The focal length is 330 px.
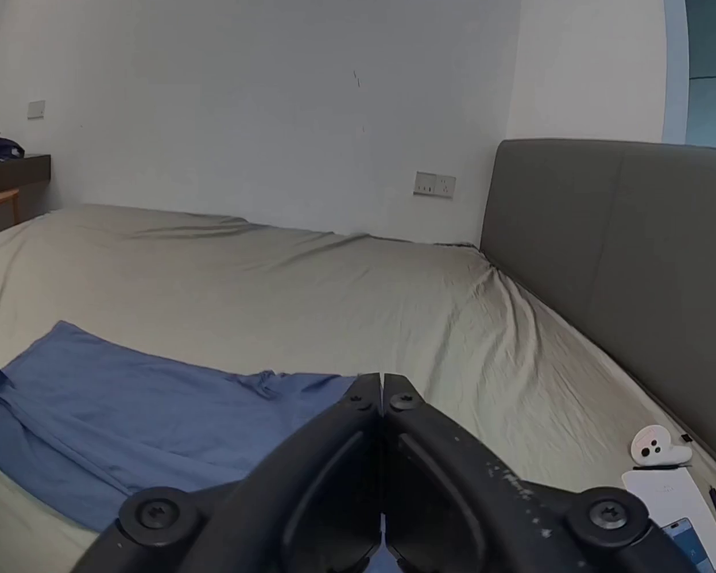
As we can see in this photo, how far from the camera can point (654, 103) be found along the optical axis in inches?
18.18

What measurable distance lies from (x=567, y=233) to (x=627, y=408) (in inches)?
19.84

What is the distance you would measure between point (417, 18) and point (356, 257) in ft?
3.368

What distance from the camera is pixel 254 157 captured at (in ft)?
4.072

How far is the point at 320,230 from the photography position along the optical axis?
137.9 cm

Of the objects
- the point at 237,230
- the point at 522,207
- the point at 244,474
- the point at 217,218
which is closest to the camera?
the point at 244,474

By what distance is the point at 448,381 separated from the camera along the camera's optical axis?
0.553 metres

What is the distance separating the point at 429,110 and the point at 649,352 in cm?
116.4

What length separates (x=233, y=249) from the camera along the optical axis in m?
1.023

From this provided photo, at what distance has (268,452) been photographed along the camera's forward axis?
38.1 cm

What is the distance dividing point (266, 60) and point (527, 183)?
44.52 inches

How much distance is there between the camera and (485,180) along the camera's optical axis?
4.280 feet

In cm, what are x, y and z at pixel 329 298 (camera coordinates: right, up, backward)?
(-7.1, -3.0, -80.4)

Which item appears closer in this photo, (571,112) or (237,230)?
(571,112)

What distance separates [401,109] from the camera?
1179 millimetres

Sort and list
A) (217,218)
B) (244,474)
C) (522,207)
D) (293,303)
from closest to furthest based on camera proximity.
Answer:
(244,474)
(293,303)
(522,207)
(217,218)

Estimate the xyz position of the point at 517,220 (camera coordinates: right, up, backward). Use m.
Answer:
(0.568, 0.224, -1.049)

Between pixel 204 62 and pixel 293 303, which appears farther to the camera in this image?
pixel 204 62

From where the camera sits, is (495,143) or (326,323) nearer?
(326,323)

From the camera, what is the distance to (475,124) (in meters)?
1.203

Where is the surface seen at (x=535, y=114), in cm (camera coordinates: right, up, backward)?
(67.1, 63.6, -98.4)

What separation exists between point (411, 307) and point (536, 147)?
2.277 ft

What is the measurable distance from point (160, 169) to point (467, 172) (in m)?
1.375
